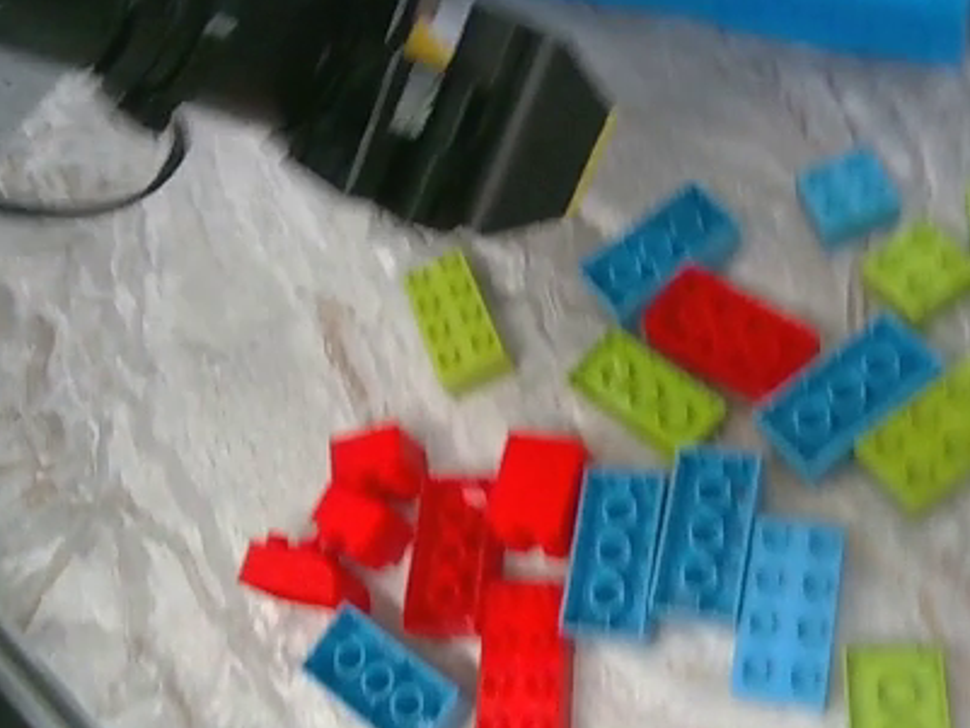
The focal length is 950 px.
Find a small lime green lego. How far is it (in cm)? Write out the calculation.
Pixel: (453, 315)
Edge pixels: (420, 336), (487, 308)
Size in the image = √((487 - 420)² + (336 - 308)²) = 73 px
Real size ≈ 3.3 cm
Depth = focal length · real size / size in the image = 950 · 3.3 / 73 = 42.9 cm
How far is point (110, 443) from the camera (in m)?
0.48
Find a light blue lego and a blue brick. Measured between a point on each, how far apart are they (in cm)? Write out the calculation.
Light blue lego: pixel (787, 632), depth ≈ 32.3 cm
Blue brick: pixel (855, 383), depth ≈ 34.9 cm
Gap across the image ≈ 9.3 cm
Depth gap = 34.9 - 32.3 = 2.6 cm
Total distance = √(gap across the image² + depth gap²) = √(9.3² + 2.6²) = 9.7 cm
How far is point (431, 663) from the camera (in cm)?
37.7
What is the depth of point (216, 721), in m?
0.40
